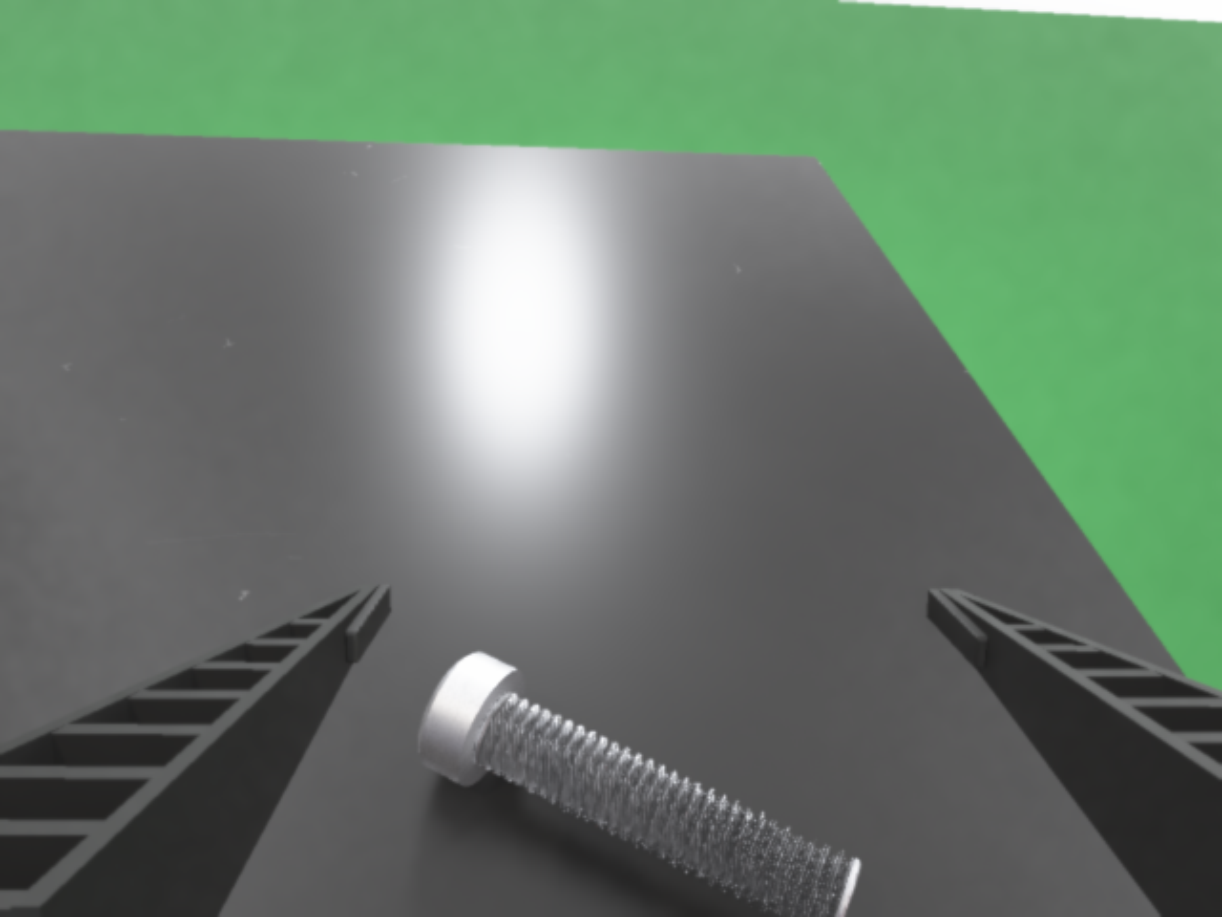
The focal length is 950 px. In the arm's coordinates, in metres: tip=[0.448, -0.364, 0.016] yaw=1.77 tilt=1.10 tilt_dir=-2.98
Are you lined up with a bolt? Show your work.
Bolt: at (619, 791)
Where the gripper would land if lowered vertically: (621, 865)
Error right in the image ≈ -0.002 m
Error up in the image ≈ 0.005 m
Image right, in the arm's axes = (cos(yaw), sin(yaw)) = (cos(1.77), sin(1.77)) = (-0.198, 0.980)
Image up, in the arm's axes = (-sin(yaw), cos(yaw)) = (-0.980, -0.198)
Move = error right × image right + error up × image up = -0.002 × (-0.198, 0.980) + 0.005 × (-0.980, -0.198) = (-0.005, -0.003) m
New position = tip + move = (0.448, -0.364) + (-0.005, -0.003) = (0.443, -0.367) m
Length of the move = √((-0.005)² + (-0.003)²) = 0.006 m
Lined up (within 0.02 m)? 0.006 < 0.02, so yes
